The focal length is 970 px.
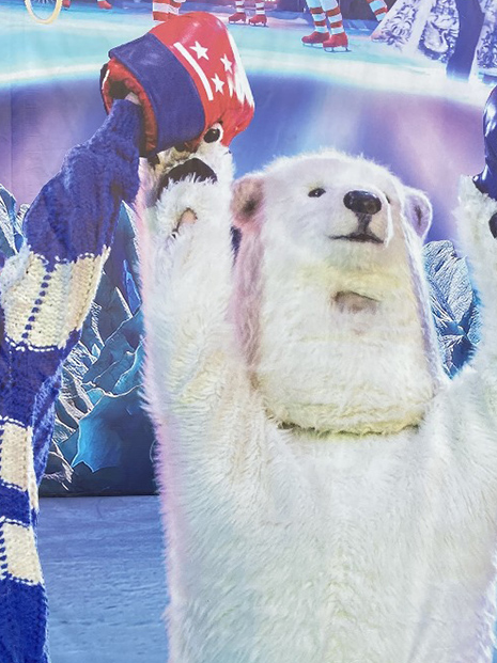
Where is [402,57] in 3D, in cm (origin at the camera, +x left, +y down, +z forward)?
(-61, -107, 391)

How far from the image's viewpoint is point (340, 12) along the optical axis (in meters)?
3.88

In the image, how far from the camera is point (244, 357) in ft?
11.9

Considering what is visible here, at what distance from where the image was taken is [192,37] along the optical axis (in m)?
3.70

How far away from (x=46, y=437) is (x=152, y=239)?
808mm

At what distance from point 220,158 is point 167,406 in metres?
0.94

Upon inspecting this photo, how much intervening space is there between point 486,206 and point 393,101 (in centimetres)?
55

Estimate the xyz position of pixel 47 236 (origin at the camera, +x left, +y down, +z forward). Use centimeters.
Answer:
(71, -33, 354)

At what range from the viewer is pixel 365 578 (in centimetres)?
359

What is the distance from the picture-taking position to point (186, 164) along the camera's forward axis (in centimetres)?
366

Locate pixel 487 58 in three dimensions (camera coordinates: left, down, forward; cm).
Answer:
(-96, -109, 398)

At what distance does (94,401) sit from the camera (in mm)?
3536

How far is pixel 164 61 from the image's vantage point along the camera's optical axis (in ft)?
12.0

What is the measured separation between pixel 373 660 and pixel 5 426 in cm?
162

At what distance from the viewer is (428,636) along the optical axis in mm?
3655

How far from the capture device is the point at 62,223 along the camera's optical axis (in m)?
3.55

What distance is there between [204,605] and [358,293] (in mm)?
1296

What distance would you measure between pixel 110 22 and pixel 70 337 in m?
1.16
